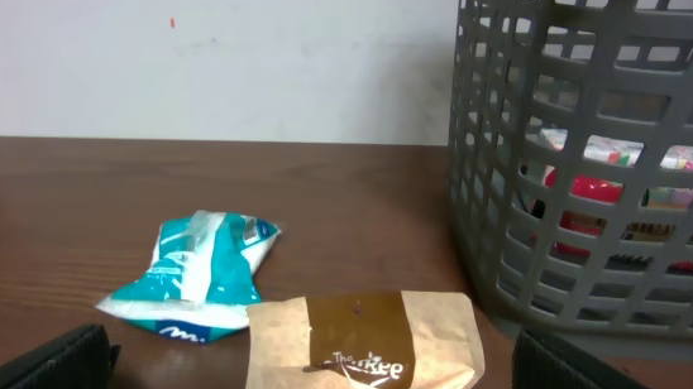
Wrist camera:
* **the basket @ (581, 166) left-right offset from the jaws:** 0.140 m right
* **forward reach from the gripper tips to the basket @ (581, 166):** 0.121 m
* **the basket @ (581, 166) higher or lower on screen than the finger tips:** higher
